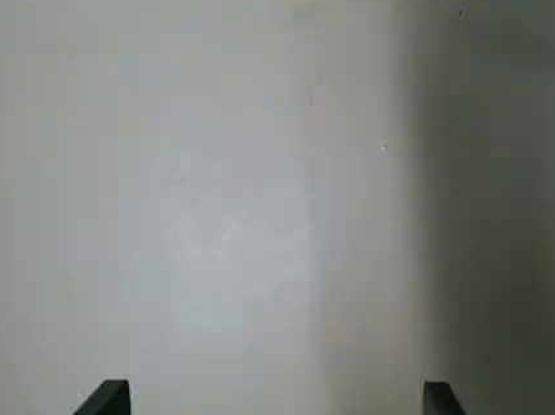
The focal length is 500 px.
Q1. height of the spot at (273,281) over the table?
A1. Approx. 0.000 meters

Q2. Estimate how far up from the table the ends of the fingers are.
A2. Approx. 0.446 meters

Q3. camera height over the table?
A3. Approx. 0.586 meters

